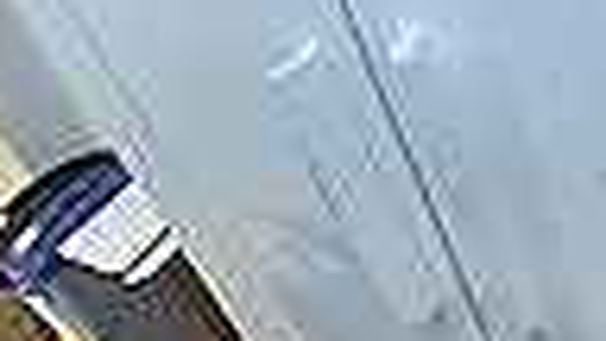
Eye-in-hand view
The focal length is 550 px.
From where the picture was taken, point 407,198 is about thirty-four centimetres away.
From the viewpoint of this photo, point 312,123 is thirty-two centimetres away.
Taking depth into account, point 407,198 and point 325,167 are six centimetres apart.
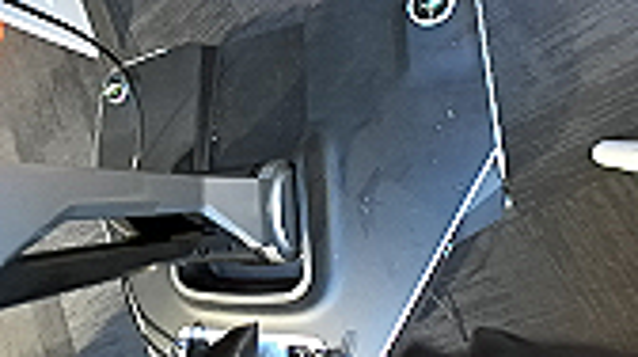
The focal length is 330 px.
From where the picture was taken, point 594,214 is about fifty-four centimetres away.
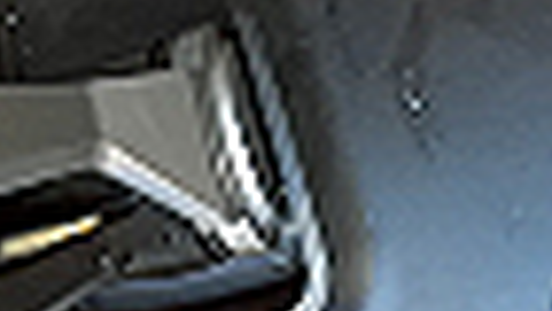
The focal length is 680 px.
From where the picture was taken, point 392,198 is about thirty-nine centimetres away.
